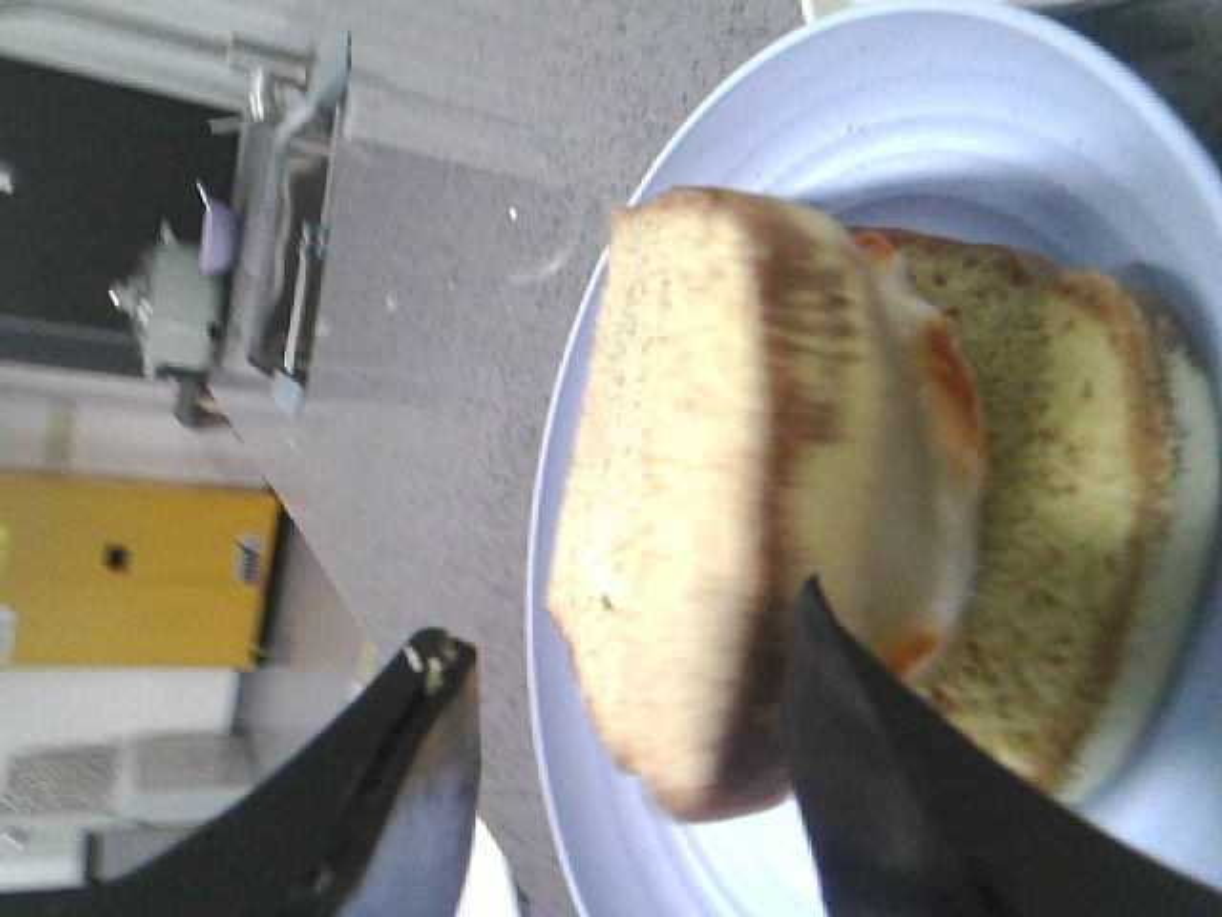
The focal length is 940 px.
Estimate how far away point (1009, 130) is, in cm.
17.3
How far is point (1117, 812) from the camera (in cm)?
15.7
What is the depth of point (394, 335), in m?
0.628
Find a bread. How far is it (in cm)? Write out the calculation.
Pixel: (778, 430)
Edges: (716, 816), (827, 217)
Apparent span = √((827 − 716)² + (816 − 217)²) = 609 px
Real span ≈ 9.3 cm
Depth = focal length × real span ÷ apparent span = 940 × 9.3 ÷ 609 = 14.4 cm
